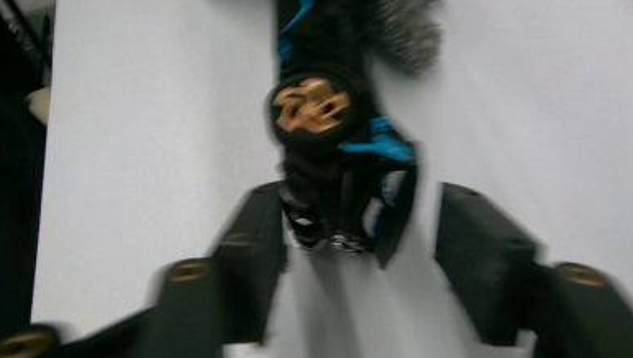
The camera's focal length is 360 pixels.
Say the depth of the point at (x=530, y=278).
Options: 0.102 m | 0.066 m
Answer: 0.066 m
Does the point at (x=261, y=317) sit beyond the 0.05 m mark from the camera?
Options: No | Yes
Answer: Yes
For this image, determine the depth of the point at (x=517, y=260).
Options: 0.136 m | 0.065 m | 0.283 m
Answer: 0.065 m
